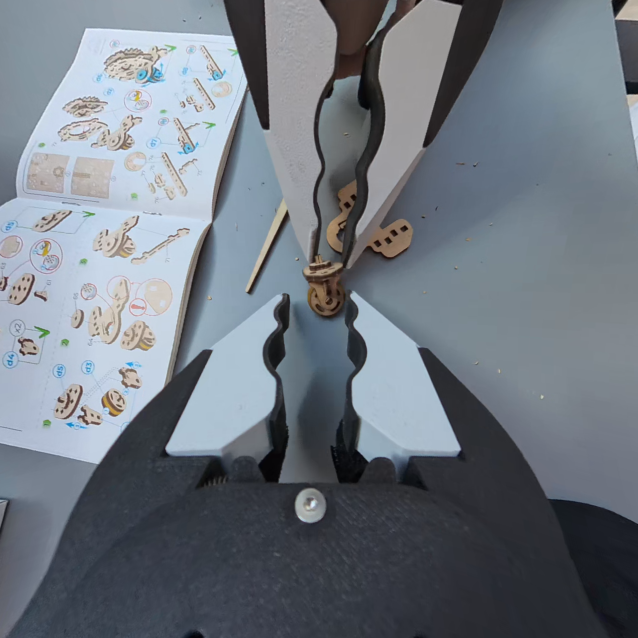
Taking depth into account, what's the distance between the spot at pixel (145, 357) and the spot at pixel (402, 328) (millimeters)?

149 millimeters.

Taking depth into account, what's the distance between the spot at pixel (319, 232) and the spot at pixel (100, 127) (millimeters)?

190 millimeters.

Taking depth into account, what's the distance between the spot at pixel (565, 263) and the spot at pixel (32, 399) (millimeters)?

321 millimeters.

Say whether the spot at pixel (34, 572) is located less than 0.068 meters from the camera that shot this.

No.

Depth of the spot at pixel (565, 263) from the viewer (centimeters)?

15.8 centimeters.

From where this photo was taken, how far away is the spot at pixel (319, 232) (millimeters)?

131 millimeters.

